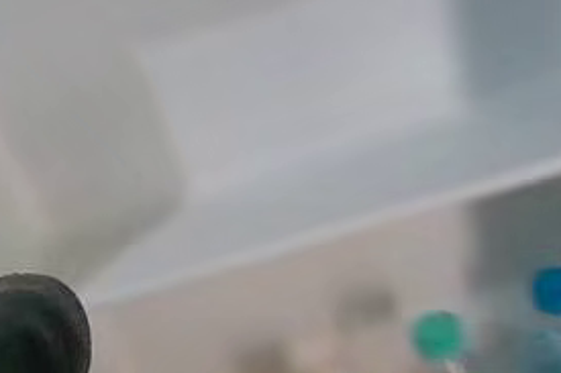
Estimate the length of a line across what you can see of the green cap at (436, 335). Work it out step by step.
Real span ≈ 3.1 cm
Opposite edges: (413, 335), (464, 335)
Span in the image = 464 - 413 = 51 px
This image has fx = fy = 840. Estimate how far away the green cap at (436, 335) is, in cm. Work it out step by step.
Distance from the camera = focal length * real span / span in the image = 840 * 3.1 / 51 = 51.1 cm
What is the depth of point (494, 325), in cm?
51.5
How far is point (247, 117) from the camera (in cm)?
44.0
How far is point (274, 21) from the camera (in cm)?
41.3
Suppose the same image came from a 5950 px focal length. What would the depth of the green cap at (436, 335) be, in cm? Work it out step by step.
Distance from the camera = focal length * real span / span in the image = 5950 * 3.1 / 51 = 361.7 cm
